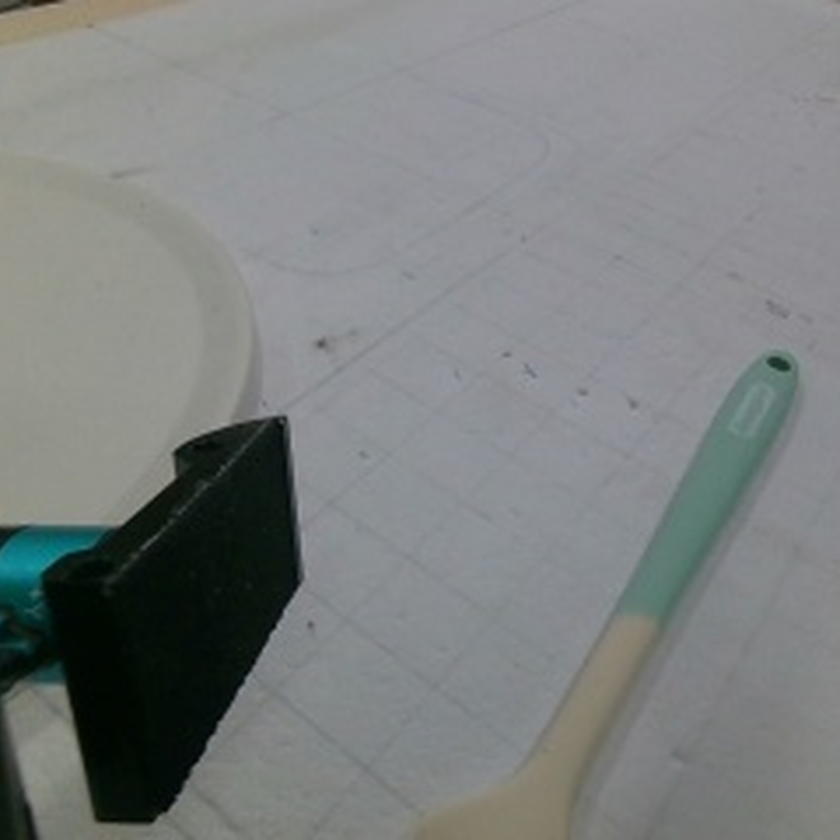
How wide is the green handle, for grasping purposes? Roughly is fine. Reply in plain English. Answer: A grasp on the green handle requires a jaw opening of about 15mm.
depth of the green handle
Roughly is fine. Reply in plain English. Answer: The green handle appears at a camera distance of 208mm.
